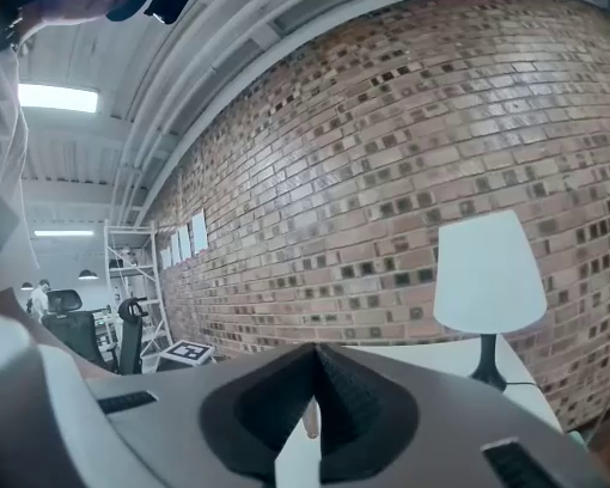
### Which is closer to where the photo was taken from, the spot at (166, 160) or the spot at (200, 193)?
The spot at (200, 193).

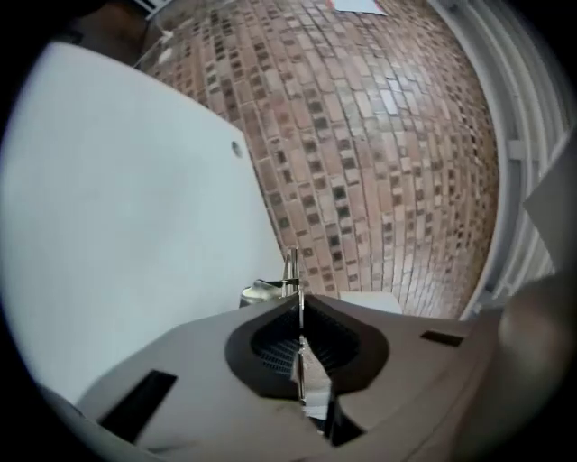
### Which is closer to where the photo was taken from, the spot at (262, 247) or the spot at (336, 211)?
The spot at (262, 247).

